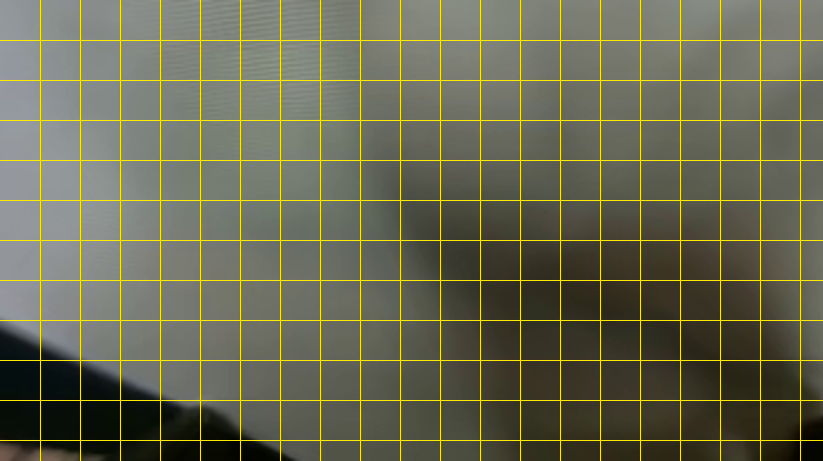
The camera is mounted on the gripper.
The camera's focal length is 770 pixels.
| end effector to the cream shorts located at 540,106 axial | 2.4 centimeters. |
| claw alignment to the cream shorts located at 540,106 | Right by 0.4 centimeters and up by 3.7 centimeters. |
